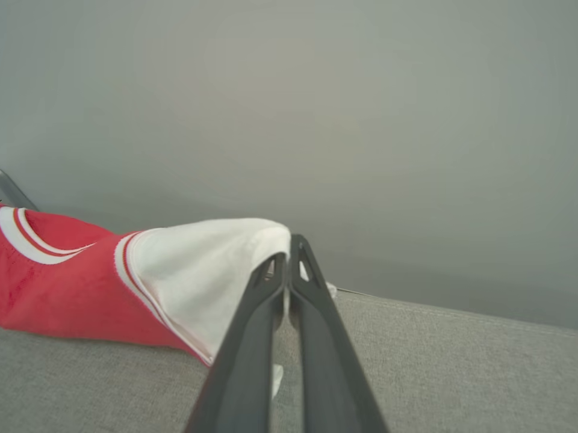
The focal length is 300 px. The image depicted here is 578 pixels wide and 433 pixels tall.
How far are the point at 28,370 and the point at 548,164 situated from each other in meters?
0.485

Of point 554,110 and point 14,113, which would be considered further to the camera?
point 14,113

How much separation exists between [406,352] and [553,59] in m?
0.259

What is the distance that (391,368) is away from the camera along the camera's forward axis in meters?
0.218

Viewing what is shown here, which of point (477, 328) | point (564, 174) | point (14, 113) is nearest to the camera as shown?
point (477, 328)

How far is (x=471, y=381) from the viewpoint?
0.703 feet

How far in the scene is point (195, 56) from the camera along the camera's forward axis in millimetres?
280

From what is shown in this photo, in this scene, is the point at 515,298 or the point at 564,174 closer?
the point at 564,174

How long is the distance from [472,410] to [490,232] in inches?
9.62

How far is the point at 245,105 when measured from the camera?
0.309 meters

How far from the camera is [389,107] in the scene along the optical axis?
285 millimetres

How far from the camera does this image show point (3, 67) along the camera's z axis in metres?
0.325

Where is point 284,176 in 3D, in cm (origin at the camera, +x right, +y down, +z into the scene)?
(-0.6, -5.0, 36.8)

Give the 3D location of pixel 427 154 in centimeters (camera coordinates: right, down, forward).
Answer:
(14.4, -6.5, 31.4)

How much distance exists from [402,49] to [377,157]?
109 millimetres

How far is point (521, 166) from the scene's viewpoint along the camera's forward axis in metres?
0.306

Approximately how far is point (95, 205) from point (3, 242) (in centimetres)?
28.6

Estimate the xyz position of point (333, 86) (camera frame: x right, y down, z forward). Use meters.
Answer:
(0.042, -0.123, 0.279)

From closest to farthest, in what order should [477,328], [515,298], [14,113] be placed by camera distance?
[477,328], [14,113], [515,298]

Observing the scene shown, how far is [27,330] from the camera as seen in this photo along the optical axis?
0.701ft

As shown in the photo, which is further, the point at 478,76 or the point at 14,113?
the point at 14,113

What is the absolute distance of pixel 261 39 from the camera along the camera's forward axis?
259mm

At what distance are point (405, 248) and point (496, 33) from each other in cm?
26.8
